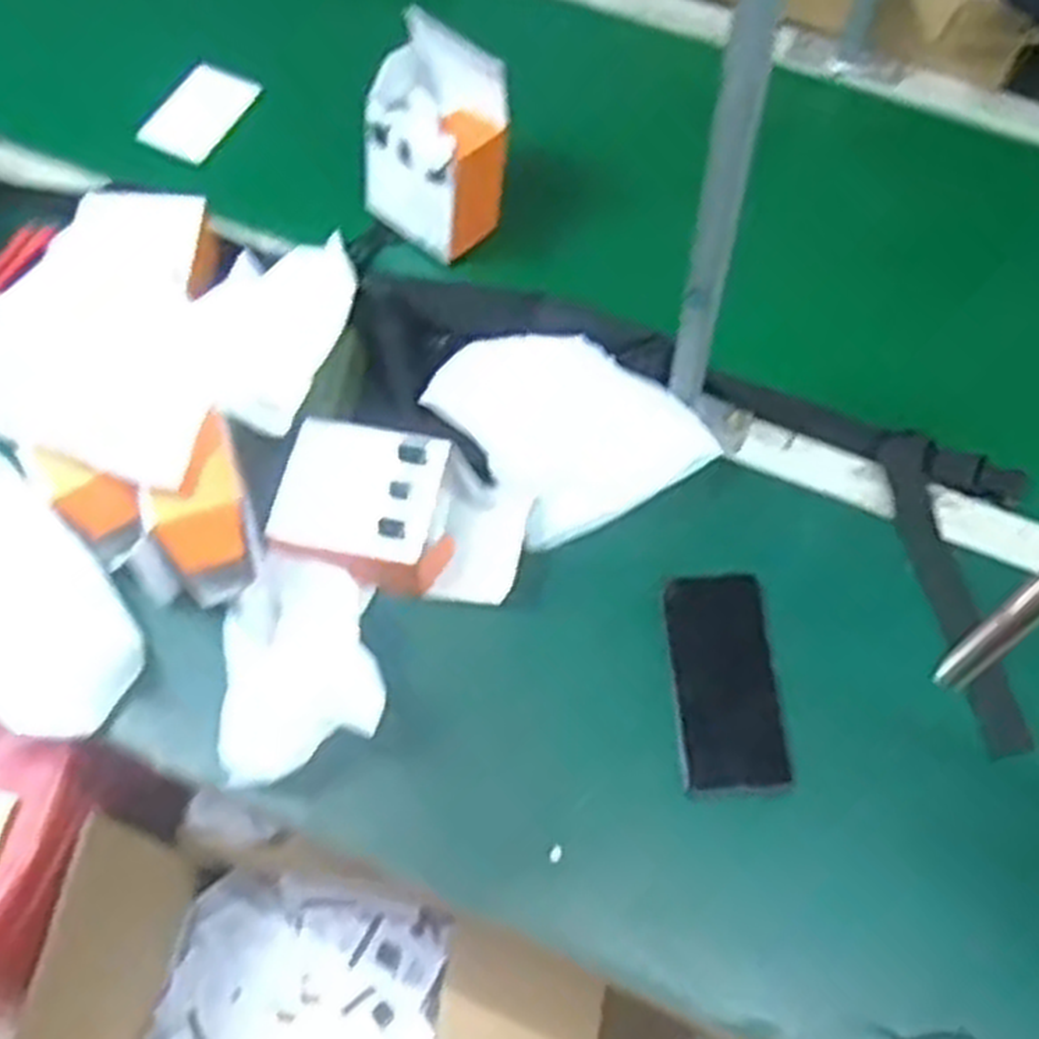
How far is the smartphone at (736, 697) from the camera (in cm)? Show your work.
Opposite edges: (710, 575), (740, 790)
Actual size across the line of sight ≈ 15.7 cm
Apparent size = √((740 − 710)² + (790 − 575)²) = 217 px
Focal length ≈ 1090 px
Distance = focal length × actual size ÷ apparent size = 1090 × 15.7 ÷ 217 = 78.9 cm
